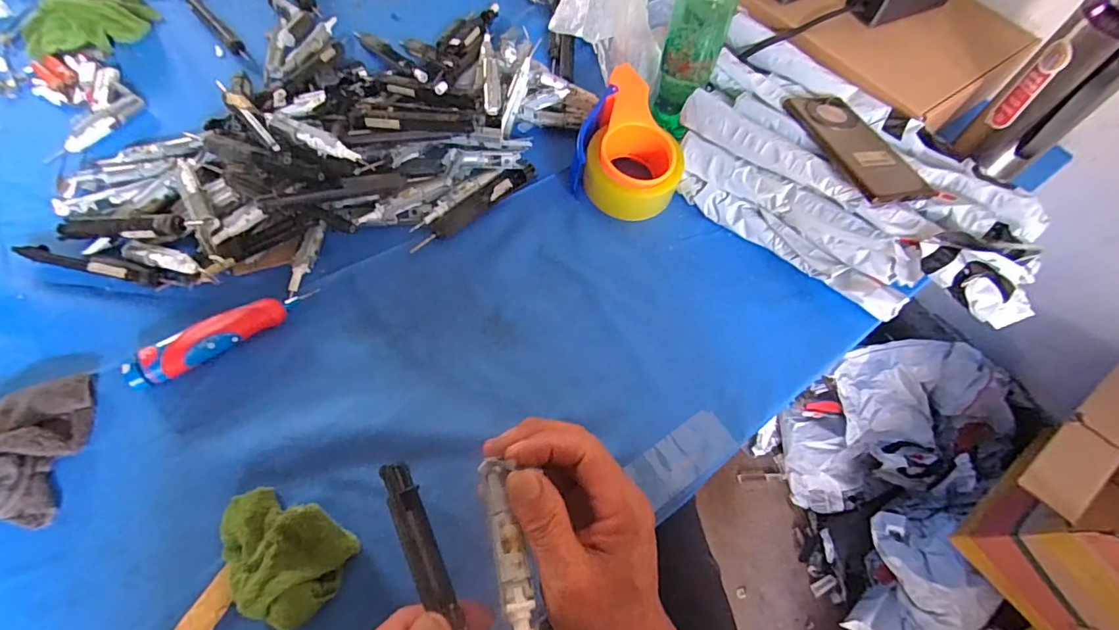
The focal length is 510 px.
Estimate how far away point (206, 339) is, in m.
0.44
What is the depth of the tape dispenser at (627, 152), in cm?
56.1
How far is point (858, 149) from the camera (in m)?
0.52
